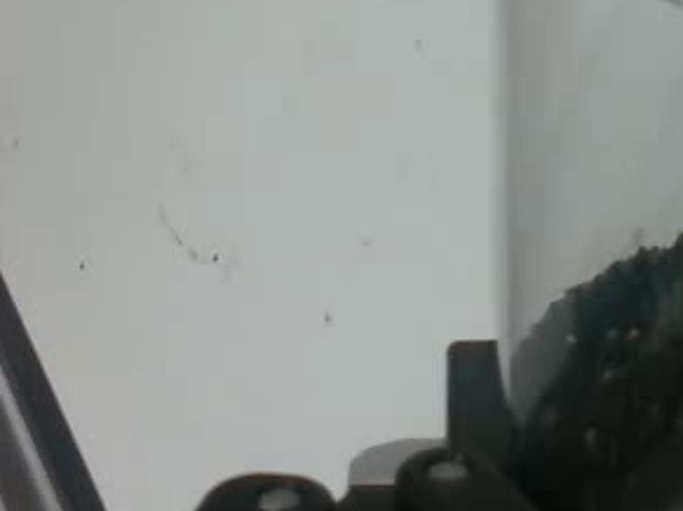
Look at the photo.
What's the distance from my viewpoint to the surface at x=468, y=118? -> Around 43.0 cm.
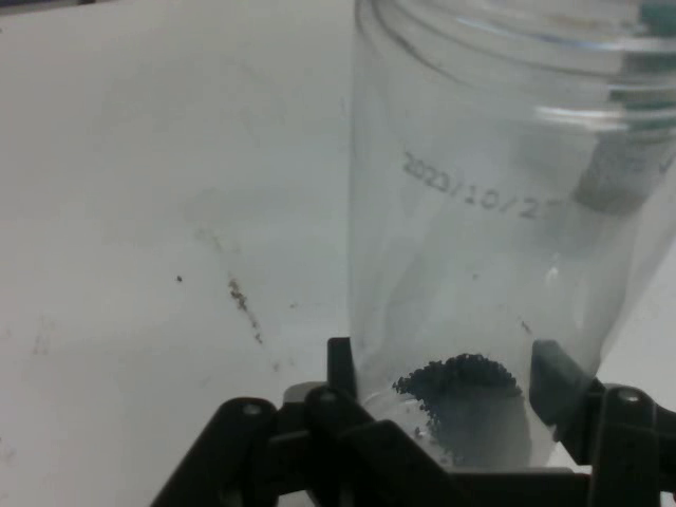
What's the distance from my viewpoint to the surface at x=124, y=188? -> Around 34.9 cm.
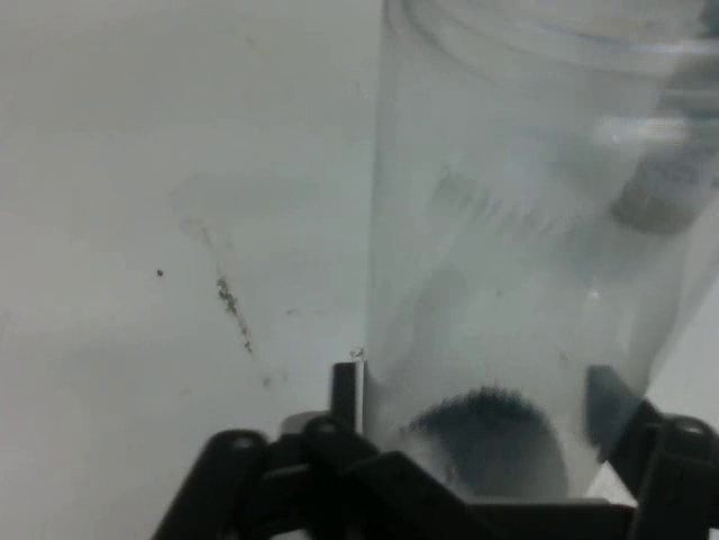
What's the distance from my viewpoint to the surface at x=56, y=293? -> Around 27.9 cm.
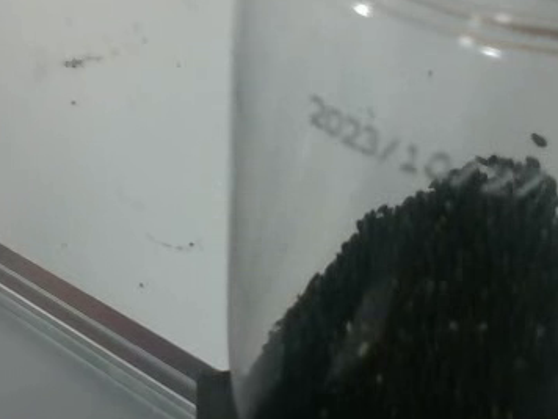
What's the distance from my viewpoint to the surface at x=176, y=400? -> Around 77.9 cm.
